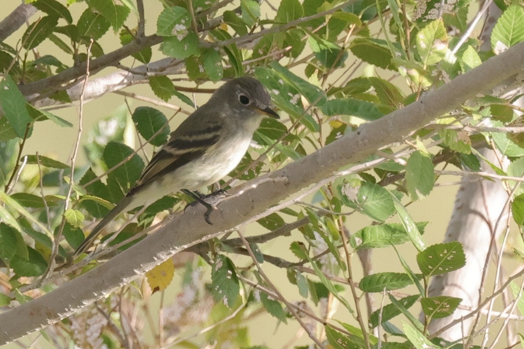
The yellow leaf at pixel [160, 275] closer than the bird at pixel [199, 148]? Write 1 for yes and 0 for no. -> 1
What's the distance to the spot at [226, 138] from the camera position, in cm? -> 53.0 centimeters
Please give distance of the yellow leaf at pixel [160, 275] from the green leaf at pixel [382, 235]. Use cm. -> 11.4 centimeters
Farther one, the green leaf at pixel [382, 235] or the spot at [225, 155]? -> the spot at [225, 155]
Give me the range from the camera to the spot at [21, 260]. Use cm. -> 43.7 centimeters
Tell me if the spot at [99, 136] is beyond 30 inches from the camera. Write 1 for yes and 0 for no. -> 0
